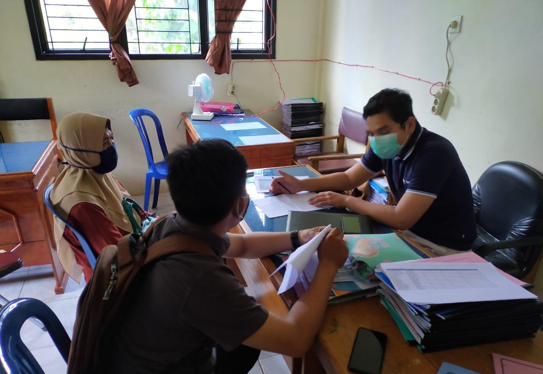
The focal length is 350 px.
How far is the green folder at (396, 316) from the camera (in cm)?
84.1
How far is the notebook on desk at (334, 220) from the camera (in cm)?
128.4
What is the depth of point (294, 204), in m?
1.46
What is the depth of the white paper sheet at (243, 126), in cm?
297.7
